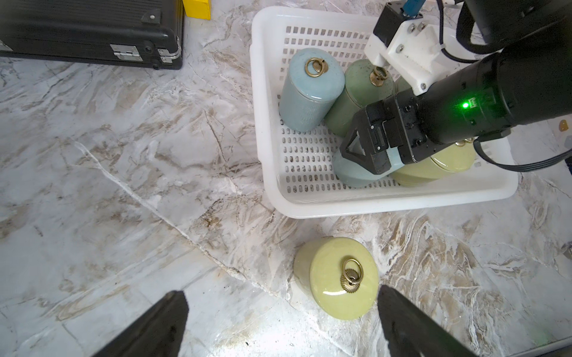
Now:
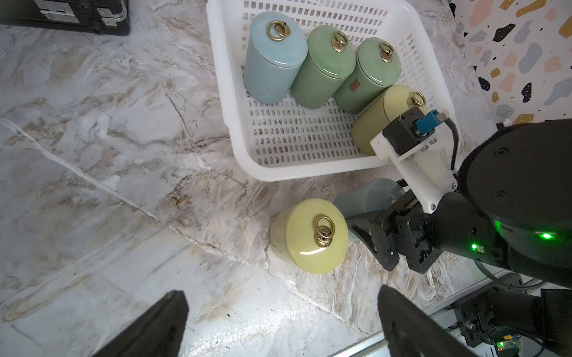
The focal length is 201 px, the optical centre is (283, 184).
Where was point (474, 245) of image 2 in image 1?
moved
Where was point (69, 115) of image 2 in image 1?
[126, 139]
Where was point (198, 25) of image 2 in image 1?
[240, 57]
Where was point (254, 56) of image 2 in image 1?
[291, 90]
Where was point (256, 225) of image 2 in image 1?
[281, 254]
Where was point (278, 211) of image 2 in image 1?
[304, 240]
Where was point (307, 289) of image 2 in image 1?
[328, 328]
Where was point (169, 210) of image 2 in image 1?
[201, 231]
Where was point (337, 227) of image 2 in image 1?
[366, 273]
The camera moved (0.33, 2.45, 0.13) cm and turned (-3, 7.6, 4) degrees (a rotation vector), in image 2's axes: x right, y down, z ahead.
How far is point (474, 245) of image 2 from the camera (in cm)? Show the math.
Same point in image 1: it moved, so can't triangulate
Depth by eye ≈ 16.7 cm
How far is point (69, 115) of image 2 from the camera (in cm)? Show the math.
Same point in image 1: (126, 139)
Lens distortion: small
Corrected for the turn = (126, 139) rotated by (3, -7.6, -4) degrees = (72, 135)
Disparity in y = 135 - 115 = 20 px
Pixels from centre = 135 - 184 = -49 px
Depth = (focal length × move down - pixels from centre × move ahead) / disparity = (201 × 2.45 - (-49) × 0.13) / 20 = (492.45 - (-6.37)) / 20 = 498.82 / 20 = 24.9 cm
